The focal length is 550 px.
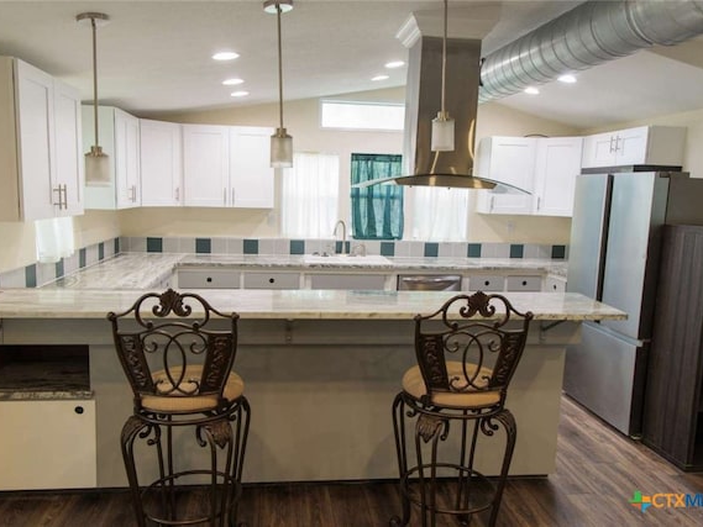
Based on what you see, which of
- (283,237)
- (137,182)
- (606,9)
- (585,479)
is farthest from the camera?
(283,237)

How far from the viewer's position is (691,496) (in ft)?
9.72

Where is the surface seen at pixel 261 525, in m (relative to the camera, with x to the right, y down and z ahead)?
(-0.42, 1.21, 2.52)

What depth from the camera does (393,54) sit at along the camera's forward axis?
3829mm

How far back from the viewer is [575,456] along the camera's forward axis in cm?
337

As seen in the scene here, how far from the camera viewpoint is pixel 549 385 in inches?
116

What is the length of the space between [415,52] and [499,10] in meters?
0.50

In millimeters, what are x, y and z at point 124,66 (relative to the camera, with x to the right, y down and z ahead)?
(-1306, -1136, 3129)

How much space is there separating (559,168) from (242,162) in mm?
3115

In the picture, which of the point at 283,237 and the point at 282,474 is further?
the point at 283,237

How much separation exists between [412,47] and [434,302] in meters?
1.55

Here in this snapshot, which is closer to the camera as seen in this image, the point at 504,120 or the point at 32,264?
the point at 32,264

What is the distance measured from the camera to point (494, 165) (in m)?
5.57

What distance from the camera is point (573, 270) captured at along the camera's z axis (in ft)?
14.2

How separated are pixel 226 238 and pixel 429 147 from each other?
2952 mm

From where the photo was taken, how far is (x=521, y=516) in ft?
8.79

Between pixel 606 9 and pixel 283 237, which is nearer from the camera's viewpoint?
pixel 606 9

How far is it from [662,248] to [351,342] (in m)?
2.16

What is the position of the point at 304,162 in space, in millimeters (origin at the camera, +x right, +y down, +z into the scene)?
(-482, -1036, 5612)

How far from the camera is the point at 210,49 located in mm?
3005

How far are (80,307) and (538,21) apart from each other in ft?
9.77

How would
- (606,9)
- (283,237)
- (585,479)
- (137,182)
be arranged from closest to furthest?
1. (606,9)
2. (585,479)
3. (137,182)
4. (283,237)

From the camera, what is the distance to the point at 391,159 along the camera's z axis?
572 cm
